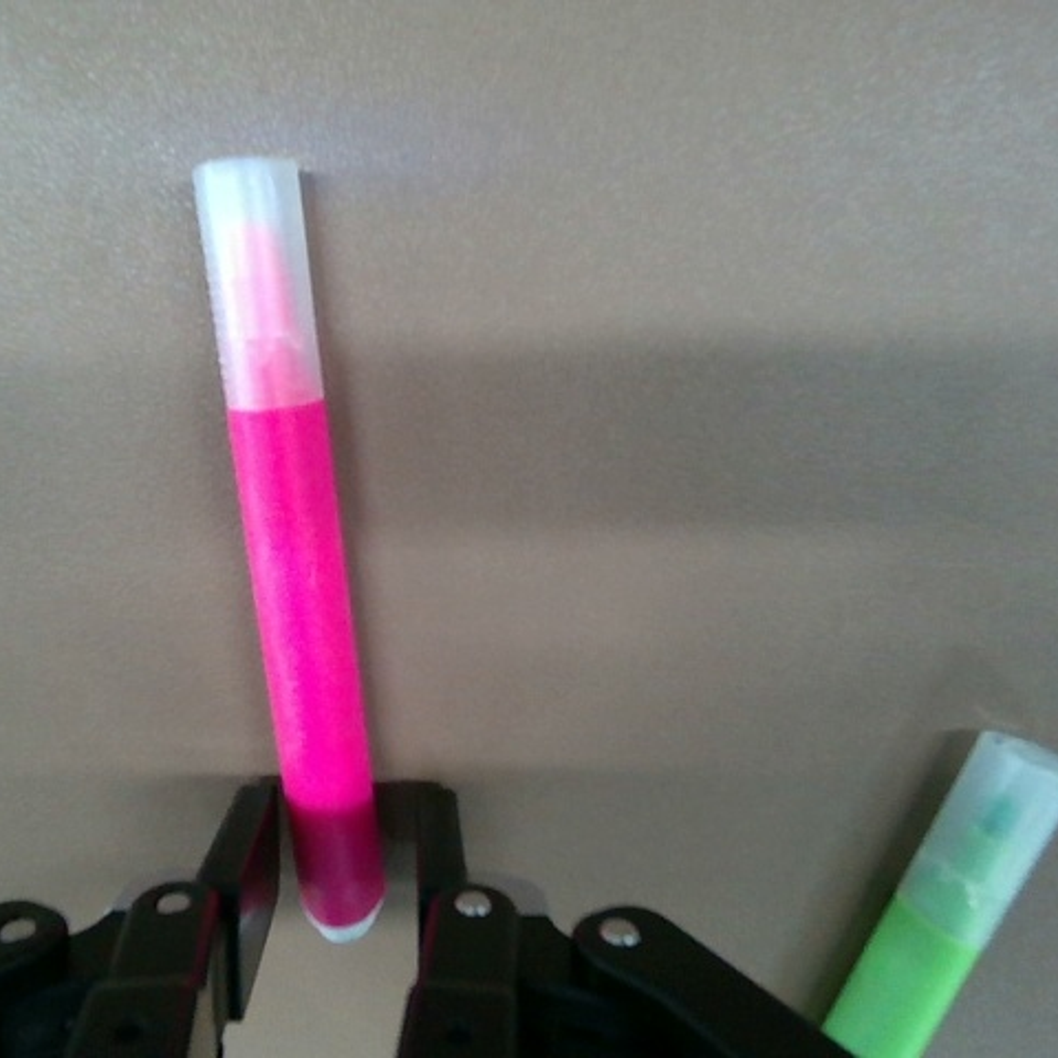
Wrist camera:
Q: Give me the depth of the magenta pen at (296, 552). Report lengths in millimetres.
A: 134 mm
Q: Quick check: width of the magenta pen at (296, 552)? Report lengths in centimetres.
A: 1.6 cm
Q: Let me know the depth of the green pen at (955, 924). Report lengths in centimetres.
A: 15.0 cm
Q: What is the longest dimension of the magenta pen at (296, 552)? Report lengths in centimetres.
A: 13.1 cm
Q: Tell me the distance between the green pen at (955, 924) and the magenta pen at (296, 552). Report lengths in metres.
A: 0.133 m
